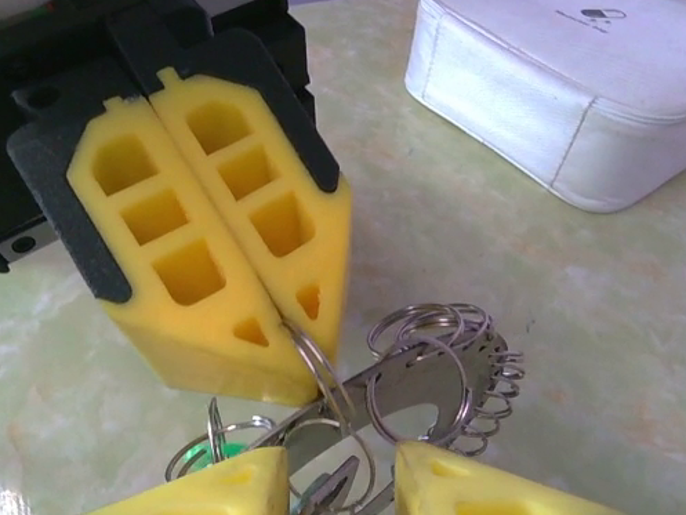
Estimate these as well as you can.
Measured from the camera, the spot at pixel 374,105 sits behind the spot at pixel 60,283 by 172 millimeters.
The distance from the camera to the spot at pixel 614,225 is 430 millimeters.
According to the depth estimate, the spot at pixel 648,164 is 411 millimeters from the camera.
